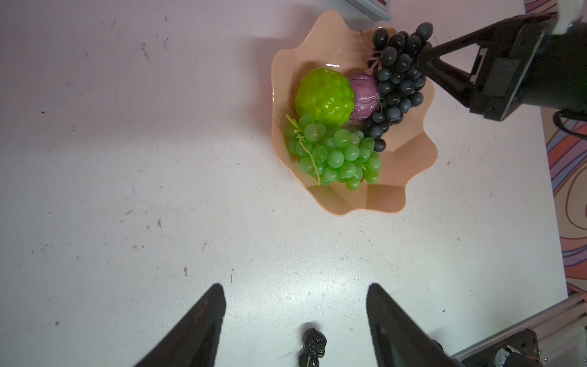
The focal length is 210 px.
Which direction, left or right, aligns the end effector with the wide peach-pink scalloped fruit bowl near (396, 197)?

right

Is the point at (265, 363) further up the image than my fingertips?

no

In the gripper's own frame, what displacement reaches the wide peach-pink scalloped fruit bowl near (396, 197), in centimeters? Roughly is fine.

right 15 cm / down 6 cm / forward 18 cm

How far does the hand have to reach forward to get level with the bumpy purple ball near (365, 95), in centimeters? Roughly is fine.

23 cm

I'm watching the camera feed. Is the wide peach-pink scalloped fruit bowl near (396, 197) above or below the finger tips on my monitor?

above

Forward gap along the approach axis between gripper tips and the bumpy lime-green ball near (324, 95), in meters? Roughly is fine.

0.20 m

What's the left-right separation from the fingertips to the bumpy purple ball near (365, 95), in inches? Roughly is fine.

right 4 in

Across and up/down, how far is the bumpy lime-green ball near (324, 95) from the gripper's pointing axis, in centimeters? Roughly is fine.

right 4 cm / up 6 cm

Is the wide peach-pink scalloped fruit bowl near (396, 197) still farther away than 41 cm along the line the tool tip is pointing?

no

